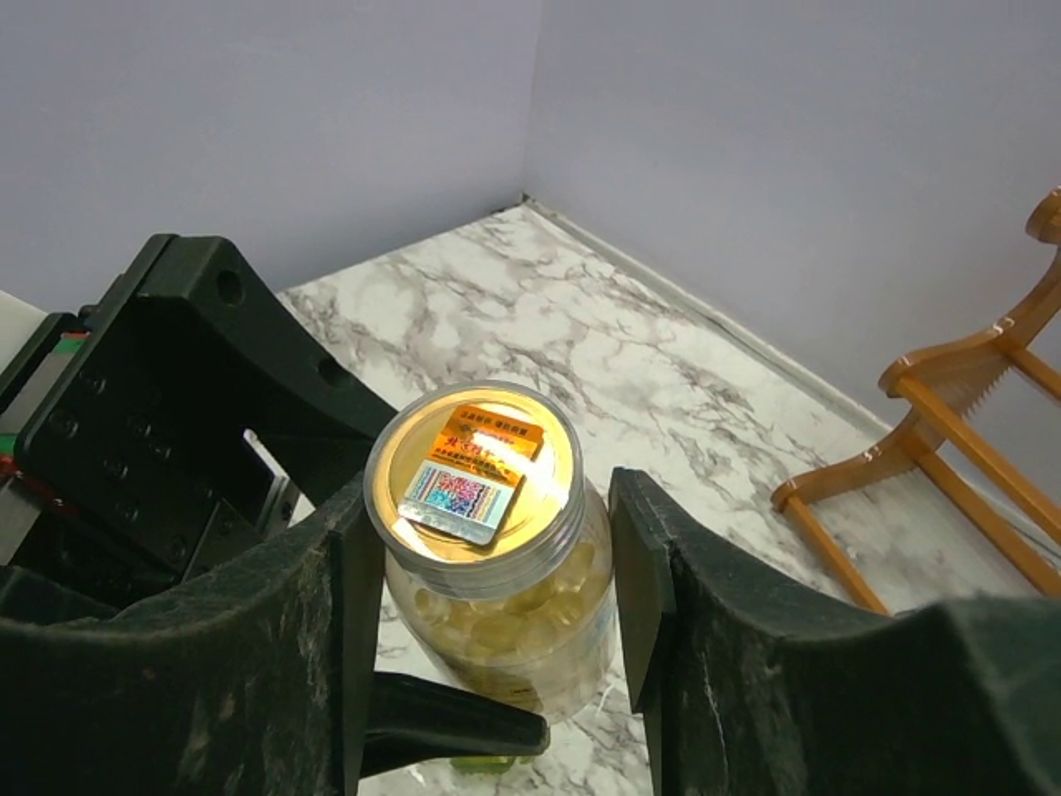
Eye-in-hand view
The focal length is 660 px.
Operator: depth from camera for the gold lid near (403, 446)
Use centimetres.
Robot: ~12.1 cm
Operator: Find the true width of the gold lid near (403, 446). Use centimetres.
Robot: ~3.8 cm
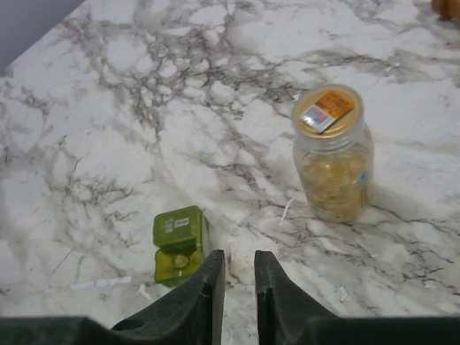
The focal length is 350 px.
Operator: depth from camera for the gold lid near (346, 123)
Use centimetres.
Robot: ~18.3 cm
